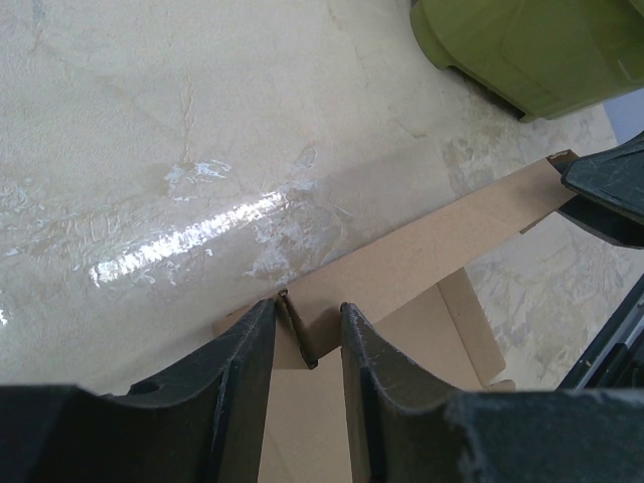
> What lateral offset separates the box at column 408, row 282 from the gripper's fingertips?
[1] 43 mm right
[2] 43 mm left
[1] 43 mm right
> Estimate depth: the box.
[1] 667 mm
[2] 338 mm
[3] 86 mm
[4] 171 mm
[4] 171 mm
